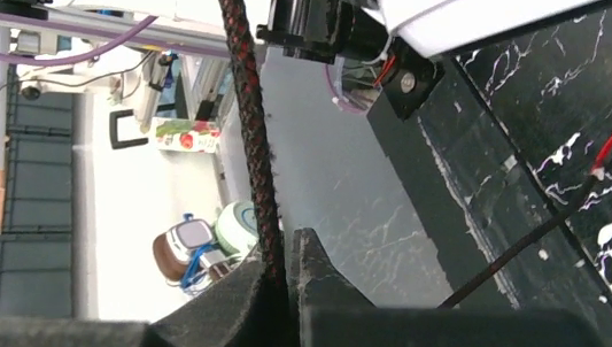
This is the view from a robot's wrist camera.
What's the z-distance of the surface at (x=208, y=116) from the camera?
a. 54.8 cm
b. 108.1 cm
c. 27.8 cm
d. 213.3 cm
b
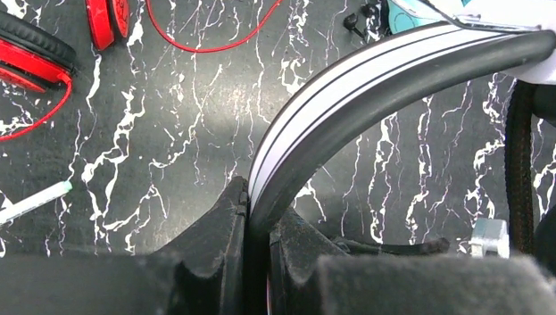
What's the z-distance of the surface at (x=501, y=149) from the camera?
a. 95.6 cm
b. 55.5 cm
b
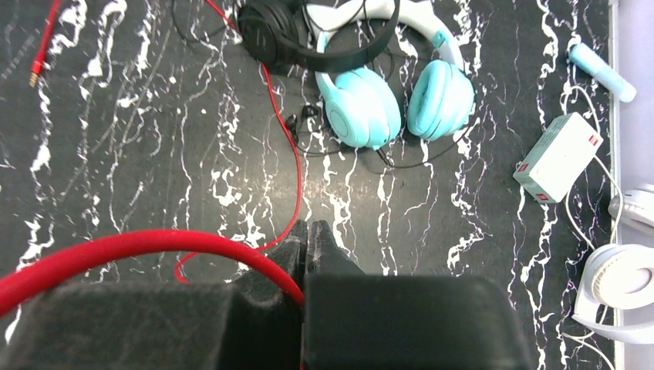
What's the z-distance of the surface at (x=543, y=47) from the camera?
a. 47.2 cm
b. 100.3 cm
a
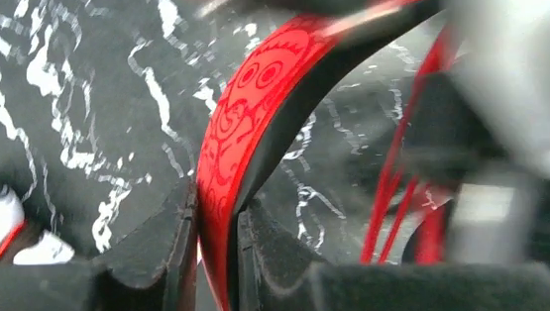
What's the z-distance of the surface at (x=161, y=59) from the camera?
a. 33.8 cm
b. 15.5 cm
a
